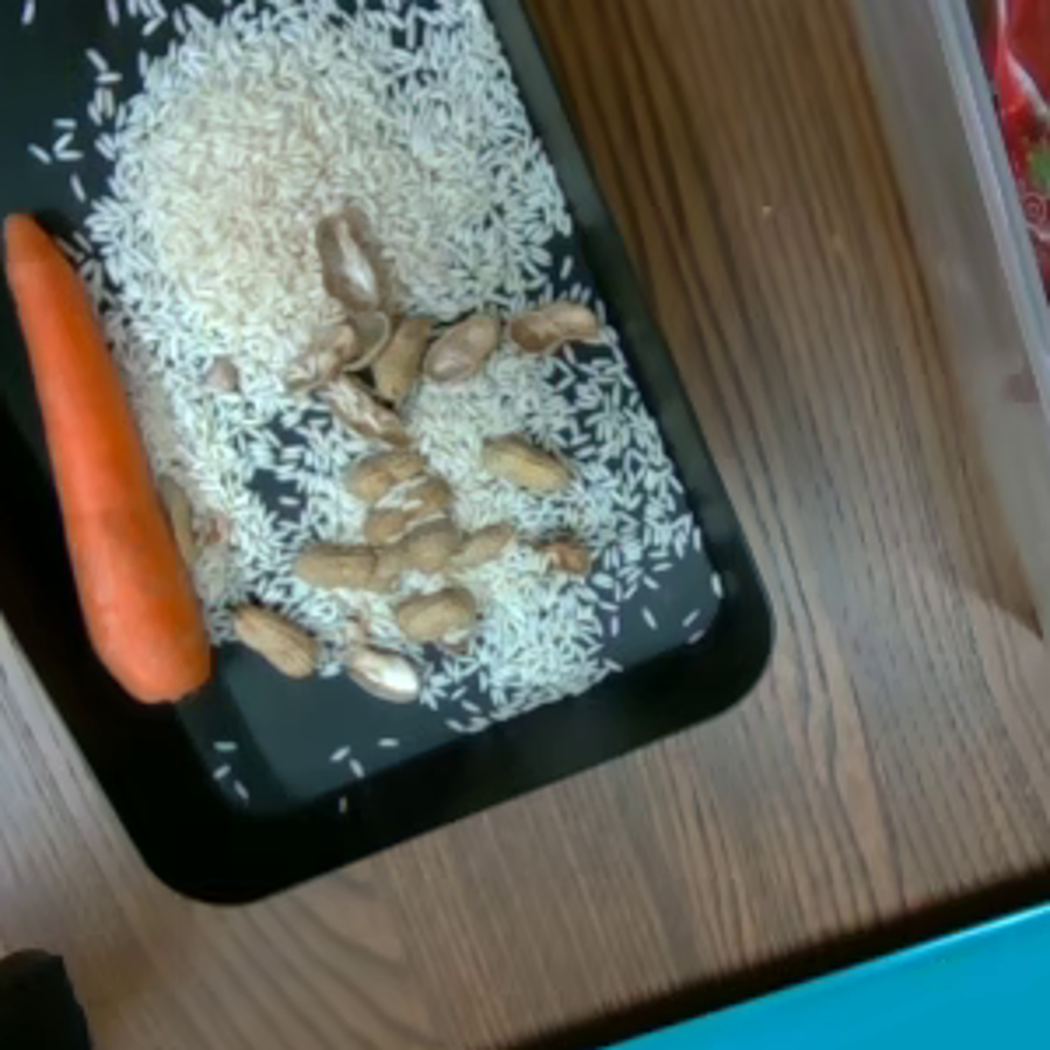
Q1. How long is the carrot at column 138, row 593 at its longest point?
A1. 0.134 meters

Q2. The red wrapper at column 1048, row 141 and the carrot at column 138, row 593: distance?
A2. 0.260 meters

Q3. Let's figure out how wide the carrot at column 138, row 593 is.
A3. 0.023 meters

